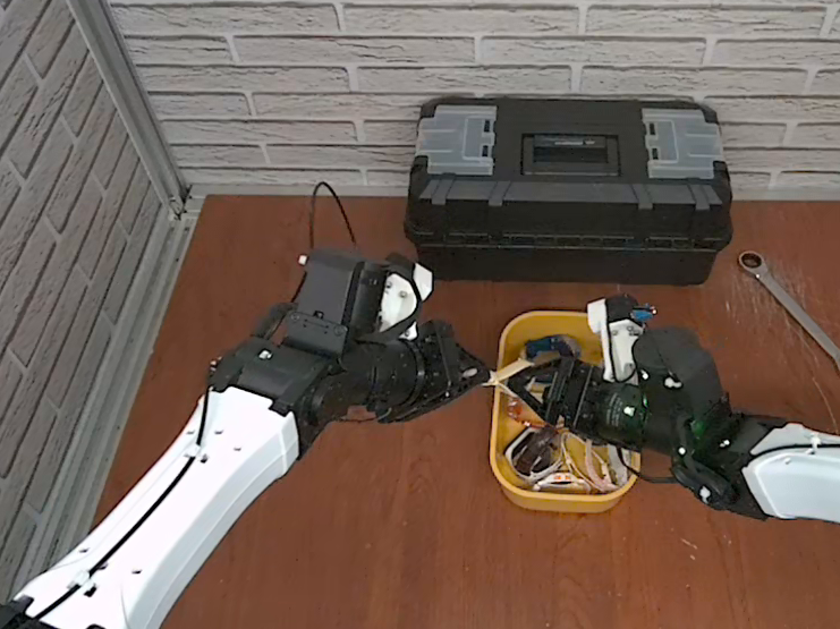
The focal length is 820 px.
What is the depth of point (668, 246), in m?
1.04
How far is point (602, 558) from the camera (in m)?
0.89
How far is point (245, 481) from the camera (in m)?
0.52
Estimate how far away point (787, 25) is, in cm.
106.2
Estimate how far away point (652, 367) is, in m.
0.69
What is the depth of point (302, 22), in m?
1.05
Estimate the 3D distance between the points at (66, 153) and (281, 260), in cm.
29.8
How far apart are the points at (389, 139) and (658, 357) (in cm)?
64.2
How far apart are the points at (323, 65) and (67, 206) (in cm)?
36.4
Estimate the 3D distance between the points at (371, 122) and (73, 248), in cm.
41.9
